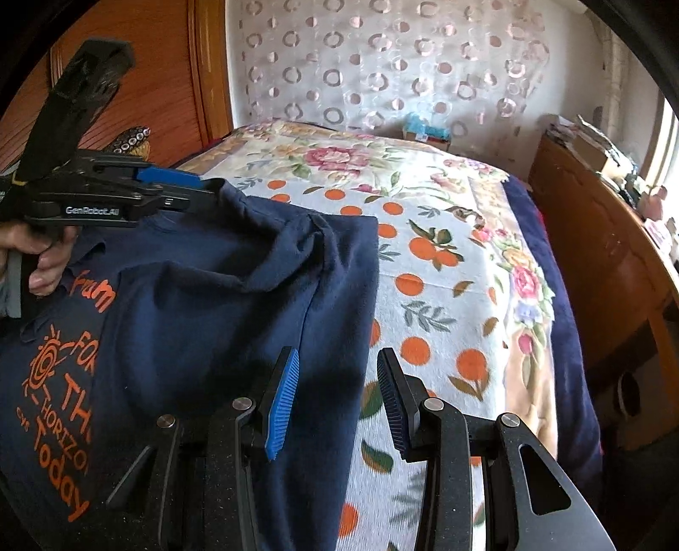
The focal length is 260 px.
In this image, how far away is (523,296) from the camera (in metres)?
0.47

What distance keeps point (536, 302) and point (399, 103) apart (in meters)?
1.46

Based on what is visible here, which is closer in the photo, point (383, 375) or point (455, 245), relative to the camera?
point (383, 375)

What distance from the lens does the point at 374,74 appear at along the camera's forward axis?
1.21 meters

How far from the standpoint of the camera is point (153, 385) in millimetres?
100

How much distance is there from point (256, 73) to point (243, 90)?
0.17 metres

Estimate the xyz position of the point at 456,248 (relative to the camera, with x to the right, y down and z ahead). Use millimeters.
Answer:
(85, -29, 178)

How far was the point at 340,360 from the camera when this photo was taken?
4.75 inches

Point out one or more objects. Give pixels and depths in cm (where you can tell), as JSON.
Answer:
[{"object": "navy T-shirt", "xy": [220, 297], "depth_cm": 13.5}, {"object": "orange lettering", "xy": [76, 400]}]

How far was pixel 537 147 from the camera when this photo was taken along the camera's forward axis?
1152mm

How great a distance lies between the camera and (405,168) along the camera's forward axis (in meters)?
0.81

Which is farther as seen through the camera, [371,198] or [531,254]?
[531,254]

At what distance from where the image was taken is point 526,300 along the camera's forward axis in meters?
0.46

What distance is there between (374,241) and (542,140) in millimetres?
1802

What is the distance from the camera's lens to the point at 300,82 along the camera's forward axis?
52.56 inches

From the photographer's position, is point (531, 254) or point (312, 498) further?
point (531, 254)

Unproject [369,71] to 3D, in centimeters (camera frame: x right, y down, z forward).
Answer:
(18.5, -131.9, 120.1)

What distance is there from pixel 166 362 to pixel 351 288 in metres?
0.11
